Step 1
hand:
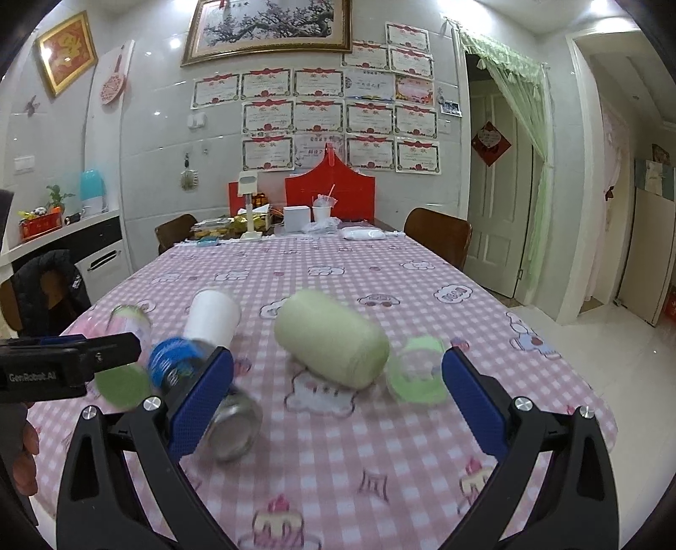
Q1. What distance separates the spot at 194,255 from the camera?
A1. Roughly 68.9 cm.

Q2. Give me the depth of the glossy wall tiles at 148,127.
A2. Roughly 102.6 cm.

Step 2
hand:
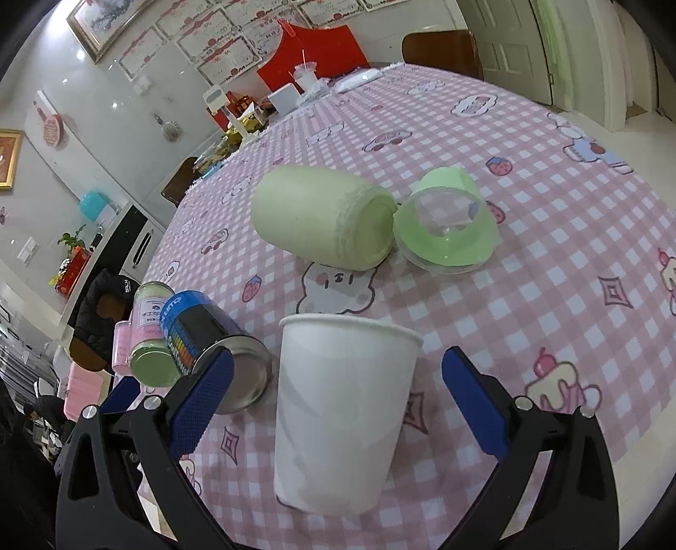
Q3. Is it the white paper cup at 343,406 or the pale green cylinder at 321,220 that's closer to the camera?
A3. The white paper cup.

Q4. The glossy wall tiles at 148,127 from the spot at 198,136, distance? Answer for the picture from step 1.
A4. Roughly 37.3 cm.

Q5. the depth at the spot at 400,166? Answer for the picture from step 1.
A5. Roughly 131.8 cm.

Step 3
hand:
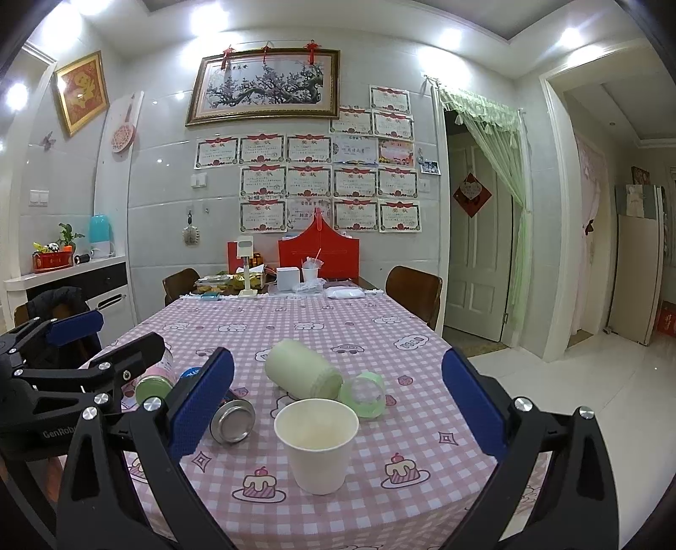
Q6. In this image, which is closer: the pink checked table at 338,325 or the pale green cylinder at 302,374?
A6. The pale green cylinder.

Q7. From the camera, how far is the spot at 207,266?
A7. Roughly 142.6 cm.

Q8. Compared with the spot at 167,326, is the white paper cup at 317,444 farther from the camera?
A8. No.

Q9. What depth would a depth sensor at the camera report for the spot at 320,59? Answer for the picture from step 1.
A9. Roughly 104.3 cm.

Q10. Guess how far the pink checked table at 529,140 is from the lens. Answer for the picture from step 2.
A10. Roughly 19.1 cm.

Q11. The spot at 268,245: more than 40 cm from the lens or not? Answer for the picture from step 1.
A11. Yes.

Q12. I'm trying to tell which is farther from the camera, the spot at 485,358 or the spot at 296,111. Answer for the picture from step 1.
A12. The spot at 296,111.

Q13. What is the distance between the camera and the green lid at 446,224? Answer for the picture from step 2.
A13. Roughly 17.1 cm.

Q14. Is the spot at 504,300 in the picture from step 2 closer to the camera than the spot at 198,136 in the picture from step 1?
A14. Yes.

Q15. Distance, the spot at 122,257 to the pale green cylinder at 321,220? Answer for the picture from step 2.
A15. Roughly 139.8 cm.

